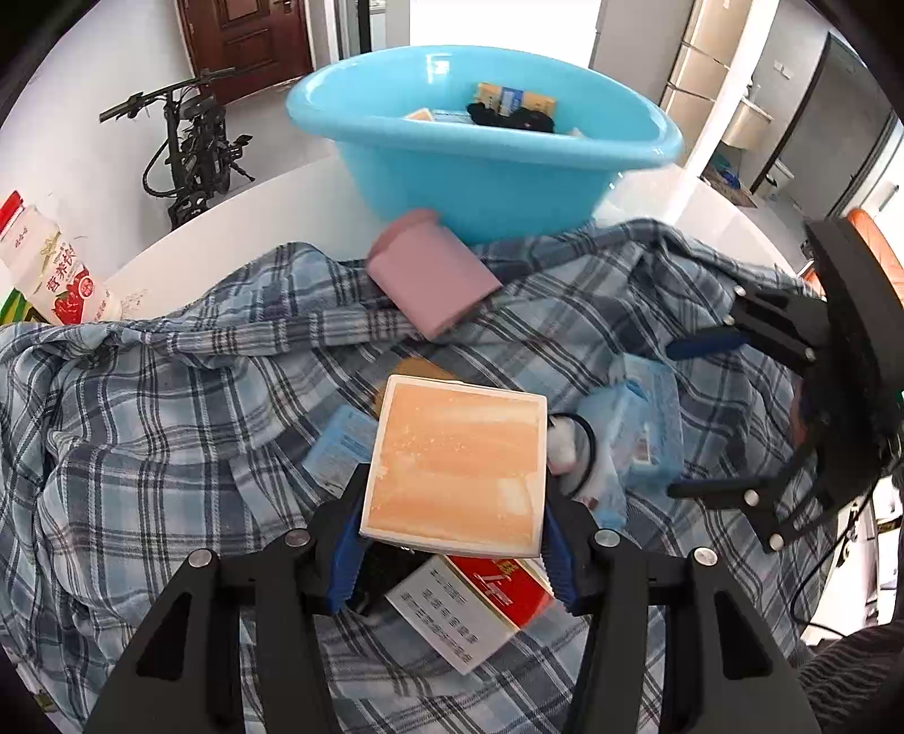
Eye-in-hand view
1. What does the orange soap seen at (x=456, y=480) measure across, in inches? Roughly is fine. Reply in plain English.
The orange soap seen at (x=456, y=480) has a width of 2 in.
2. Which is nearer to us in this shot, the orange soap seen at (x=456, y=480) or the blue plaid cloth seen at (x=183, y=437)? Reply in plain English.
Comparing the orange soap seen at (x=456, y=480) and the blue plaid cloth seen at (x=183, y=437), the smaller distance from the camera belongs to the orange soap.
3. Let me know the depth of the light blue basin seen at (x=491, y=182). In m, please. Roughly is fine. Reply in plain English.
Seen from the camera, the light blue basin seen at (x=491, y=182) lies at a depth of 0.17 m.
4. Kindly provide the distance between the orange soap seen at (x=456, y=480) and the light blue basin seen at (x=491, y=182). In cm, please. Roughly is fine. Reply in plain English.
The Euclidean distance from the orange soap seen at (x=456, y=480) to the light blue basin seen at (x=491, y=182) measures 16 cm.
